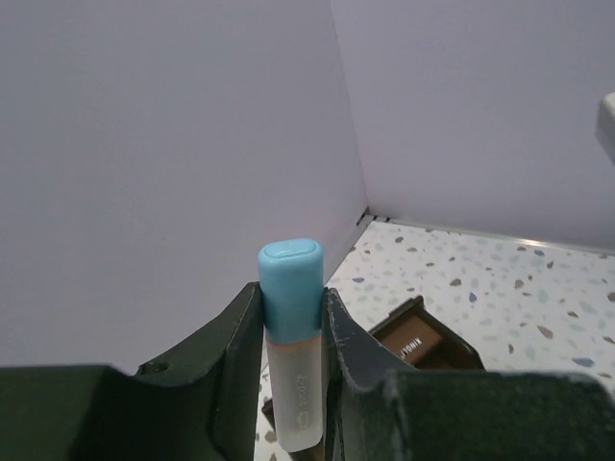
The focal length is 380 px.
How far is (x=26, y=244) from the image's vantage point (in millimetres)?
315

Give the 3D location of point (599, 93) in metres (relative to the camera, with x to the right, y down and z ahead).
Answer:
(0.388, -0.190, 0.503)

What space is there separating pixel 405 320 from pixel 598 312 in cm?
29.8

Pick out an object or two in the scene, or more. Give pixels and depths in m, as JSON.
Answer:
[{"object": "marker", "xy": [293, 384], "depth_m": 0.148}]

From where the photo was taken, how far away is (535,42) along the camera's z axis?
1.666 ft

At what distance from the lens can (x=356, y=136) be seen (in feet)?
2.479

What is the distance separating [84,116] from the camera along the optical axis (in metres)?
0.338

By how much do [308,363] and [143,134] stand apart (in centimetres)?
33.4

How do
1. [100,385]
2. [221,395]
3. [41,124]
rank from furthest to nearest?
[41,124], [221,395], [100,385]

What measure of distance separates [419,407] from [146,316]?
0.440 m

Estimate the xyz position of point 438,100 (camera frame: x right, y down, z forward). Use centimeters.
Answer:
(20.9, -22.3, 62.4)

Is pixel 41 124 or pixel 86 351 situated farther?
pixel 86 351

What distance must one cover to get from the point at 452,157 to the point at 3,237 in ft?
2.094

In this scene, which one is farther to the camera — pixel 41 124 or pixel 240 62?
pixel 240 62

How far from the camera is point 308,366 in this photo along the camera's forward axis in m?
0.147

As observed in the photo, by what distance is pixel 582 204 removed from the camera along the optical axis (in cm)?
59.5

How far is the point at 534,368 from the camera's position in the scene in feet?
1.493

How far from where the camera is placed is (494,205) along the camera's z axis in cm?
67.9
